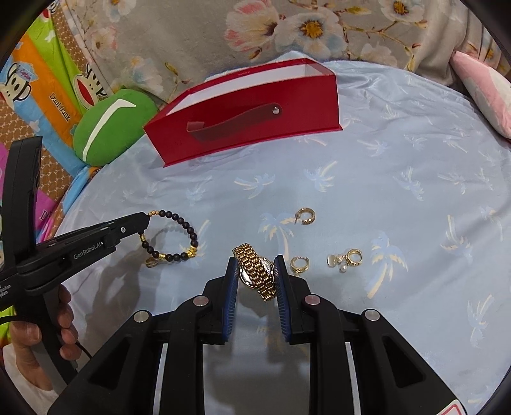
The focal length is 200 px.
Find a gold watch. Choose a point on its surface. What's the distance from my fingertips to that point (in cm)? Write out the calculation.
Where the fingertips would meet: pixel (258, 269), depth: about 12.9 cm
Gold watch: pixel (257, 271), depth: about 12.5 cm
Ahead = object depth - fingertip depth = 12.5 - 12.9 = -0.4 cm
Right of the fingertips: about -0.1 cm
Down from the fingertips: about 0.1 cm
Straight-line distance = sqrt(ahead^2 + right^2 + down^2) = sqrt((-0.4)^2 + (-0.1)^2 + 0.1^2) = 0.4 cm
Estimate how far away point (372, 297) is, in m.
0.119
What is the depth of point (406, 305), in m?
0.105
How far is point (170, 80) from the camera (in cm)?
54.4
